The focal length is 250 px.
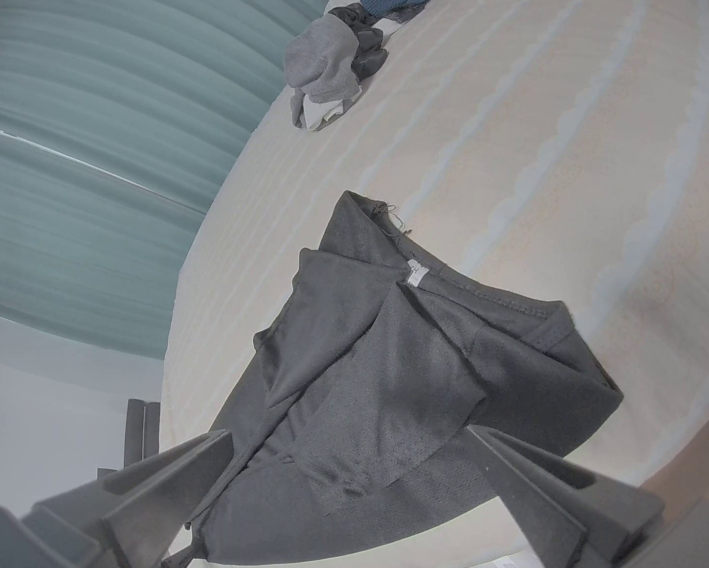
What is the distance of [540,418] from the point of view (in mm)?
90

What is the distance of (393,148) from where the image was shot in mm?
247

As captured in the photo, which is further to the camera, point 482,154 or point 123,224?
point 123,224

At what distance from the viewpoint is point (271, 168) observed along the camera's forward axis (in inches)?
21.51

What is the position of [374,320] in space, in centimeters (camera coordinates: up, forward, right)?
(-2.6, 17.6, 1.4)

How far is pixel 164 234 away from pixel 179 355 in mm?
1202

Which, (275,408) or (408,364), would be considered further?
(275,408)

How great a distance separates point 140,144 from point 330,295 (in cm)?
166.4

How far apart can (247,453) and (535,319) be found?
11.45 inches

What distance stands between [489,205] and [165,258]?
2.015m

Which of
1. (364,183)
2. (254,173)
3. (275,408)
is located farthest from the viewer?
(254,173)

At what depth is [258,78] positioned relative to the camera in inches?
45.09

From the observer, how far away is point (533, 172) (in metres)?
0.139

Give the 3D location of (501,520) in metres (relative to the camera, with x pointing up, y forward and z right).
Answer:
(-0.119, 0.087, 0.078)

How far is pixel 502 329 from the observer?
122 mm

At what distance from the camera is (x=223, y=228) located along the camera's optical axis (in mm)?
718

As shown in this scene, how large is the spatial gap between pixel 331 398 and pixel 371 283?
89 millimetres

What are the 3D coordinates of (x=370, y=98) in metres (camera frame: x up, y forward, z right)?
(0.269, 0.326, 0.025)

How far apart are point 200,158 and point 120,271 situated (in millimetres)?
1039

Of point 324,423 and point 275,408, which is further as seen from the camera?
point 275,408

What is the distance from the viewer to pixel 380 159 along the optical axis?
0.256m

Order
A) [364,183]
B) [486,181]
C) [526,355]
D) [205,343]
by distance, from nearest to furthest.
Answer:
[526,355], [486,181], [364,183], [205,343]

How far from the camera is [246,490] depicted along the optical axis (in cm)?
21.4
